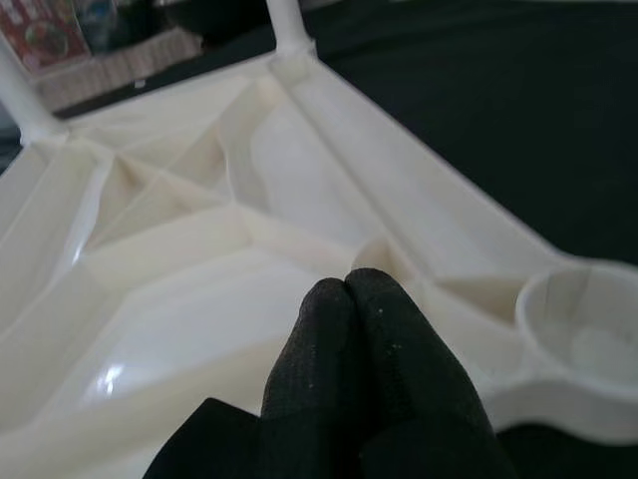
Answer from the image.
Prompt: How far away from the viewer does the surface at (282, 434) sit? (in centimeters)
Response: 5.9

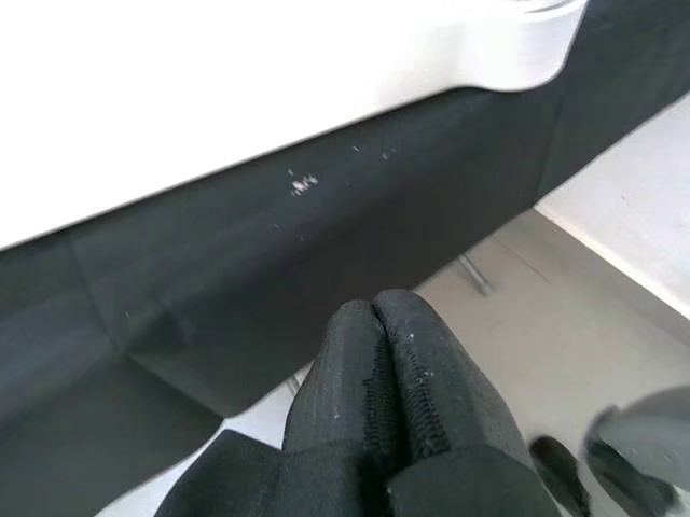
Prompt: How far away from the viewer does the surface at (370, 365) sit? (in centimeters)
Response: 7.3

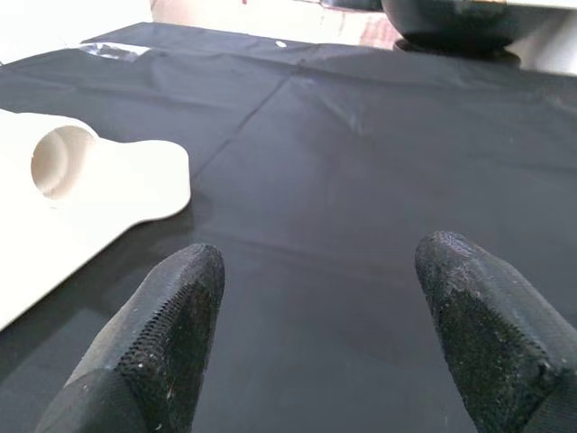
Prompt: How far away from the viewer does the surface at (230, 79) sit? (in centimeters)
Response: 56.8

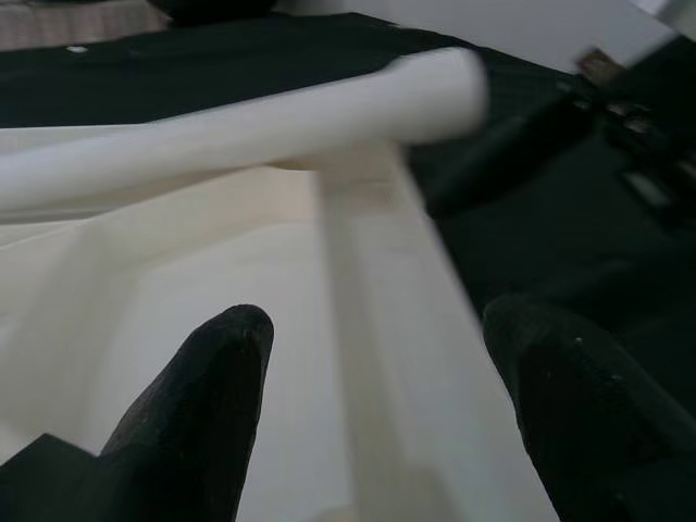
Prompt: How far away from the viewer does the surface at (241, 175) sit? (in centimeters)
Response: 23.2

